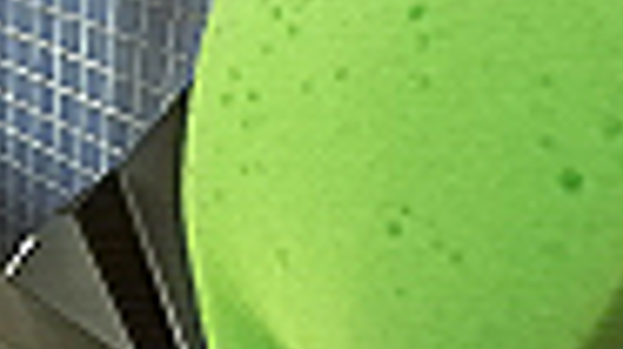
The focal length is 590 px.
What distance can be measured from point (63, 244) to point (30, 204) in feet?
1.859

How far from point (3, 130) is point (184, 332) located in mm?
679

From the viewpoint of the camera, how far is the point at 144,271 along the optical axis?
42.5cm

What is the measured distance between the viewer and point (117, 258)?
42.1cm

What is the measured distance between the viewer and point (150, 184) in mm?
416

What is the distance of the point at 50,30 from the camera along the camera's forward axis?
798 millimetres

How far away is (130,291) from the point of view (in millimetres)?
415

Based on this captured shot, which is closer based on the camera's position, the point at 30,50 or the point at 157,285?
the point at 157,285

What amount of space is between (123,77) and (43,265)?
351 millimetres

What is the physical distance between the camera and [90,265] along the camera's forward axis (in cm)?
41.5

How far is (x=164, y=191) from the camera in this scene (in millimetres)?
405

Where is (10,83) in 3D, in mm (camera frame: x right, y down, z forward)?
(-456, -137, 879)

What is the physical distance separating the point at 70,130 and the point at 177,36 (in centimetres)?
26.0

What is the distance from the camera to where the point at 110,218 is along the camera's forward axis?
1.415ft

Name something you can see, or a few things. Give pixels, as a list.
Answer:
- bright green sponge [478,151]

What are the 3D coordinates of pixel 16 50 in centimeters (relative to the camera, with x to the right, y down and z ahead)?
(-43.2, -18.2, 85.1)

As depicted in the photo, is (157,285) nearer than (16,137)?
Yes
